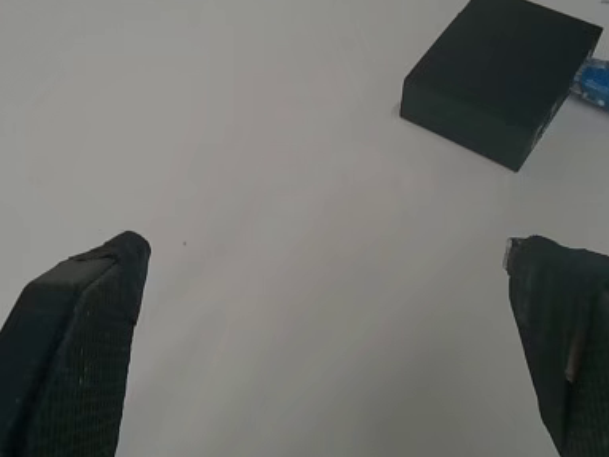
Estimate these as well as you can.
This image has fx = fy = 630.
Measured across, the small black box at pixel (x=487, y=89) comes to 4.4 cm.
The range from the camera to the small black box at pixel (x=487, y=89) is 19.5 cm.
